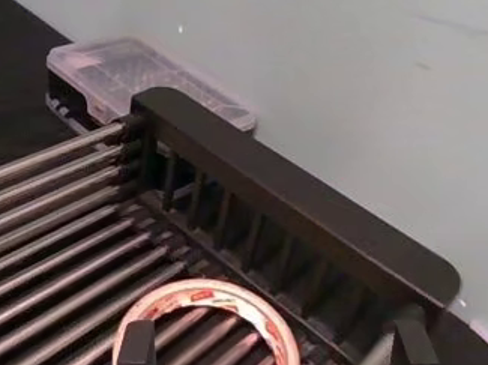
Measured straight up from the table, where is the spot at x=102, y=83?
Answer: 0.05 metres
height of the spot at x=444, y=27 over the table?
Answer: 0.17 metres
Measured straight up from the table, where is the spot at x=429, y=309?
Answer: 0.08 metres
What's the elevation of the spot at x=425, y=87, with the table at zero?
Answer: 0.13 metres
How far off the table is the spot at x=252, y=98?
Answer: 0.06 metres
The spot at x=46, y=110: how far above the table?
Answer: 0.00 metres
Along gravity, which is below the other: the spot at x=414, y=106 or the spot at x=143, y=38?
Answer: The spot at x=143, y=38
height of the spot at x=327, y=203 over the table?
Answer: 0.09 metres
